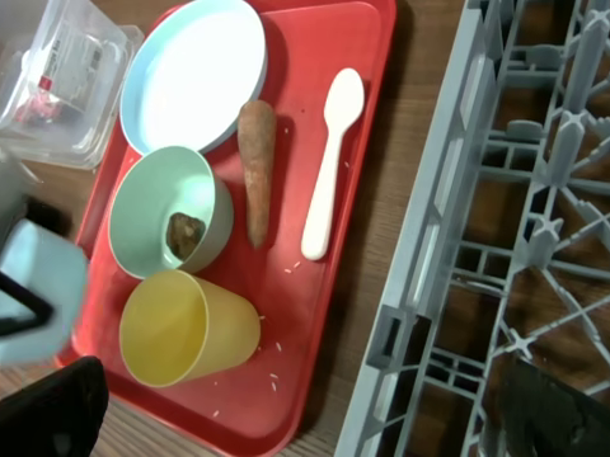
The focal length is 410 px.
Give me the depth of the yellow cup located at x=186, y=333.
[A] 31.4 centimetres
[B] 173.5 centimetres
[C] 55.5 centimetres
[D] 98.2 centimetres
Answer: [A] 31.4 centimetres
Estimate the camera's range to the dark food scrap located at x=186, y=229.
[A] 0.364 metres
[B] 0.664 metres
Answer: [A] 0.364 metres
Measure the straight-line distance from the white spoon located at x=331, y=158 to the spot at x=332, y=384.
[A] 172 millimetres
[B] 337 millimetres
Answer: [A] 172 millimetres
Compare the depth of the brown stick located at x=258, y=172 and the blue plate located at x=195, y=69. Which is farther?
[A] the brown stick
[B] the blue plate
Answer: [B] the blue plate
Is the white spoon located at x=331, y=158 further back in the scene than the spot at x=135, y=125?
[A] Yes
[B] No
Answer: [B] No
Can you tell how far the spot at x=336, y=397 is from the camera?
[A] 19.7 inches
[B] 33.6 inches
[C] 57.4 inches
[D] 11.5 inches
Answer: [D] 11.5 inches
